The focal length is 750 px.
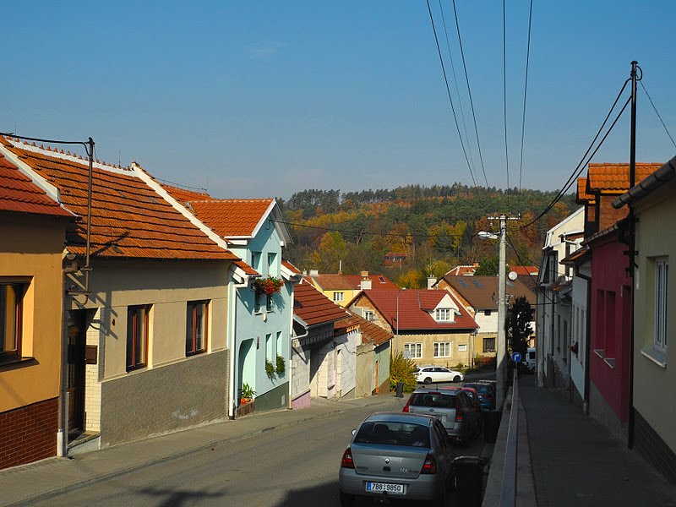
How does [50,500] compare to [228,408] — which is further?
[228,408]

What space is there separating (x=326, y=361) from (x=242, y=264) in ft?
39.4

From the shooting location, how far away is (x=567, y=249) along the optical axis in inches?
1330

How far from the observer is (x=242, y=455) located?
14961 millimetres

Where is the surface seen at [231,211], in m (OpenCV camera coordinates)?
(-3.20, -1.25, 22.45)

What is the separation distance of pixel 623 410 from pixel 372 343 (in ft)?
83.5

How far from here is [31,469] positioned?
37.3ft

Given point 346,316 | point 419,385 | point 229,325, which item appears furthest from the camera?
point 419,385

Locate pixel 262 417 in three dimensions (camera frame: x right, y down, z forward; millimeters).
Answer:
(-2197, 4749, 21797)

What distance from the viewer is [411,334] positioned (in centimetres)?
6131

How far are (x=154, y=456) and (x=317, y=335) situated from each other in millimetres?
15201

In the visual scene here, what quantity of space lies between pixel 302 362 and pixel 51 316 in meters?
16.2

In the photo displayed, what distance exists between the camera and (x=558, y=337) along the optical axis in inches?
1225

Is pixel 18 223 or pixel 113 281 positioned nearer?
pixel 18 223

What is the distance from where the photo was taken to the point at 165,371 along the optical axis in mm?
16375

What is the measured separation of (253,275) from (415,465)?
1062cm

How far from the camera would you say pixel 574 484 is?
9594mm

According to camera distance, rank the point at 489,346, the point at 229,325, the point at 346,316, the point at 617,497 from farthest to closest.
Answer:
the point at 489,346
the point at 346,316
the point at 229,325
the point at 617,497

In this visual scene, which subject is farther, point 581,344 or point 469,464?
point 581,344

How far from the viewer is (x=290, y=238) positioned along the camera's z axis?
83.4ft

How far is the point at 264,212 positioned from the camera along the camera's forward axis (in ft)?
73.3

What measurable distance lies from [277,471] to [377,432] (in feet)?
9.65

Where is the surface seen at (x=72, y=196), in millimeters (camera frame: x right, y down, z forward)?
(-5218, -1120, 14734)
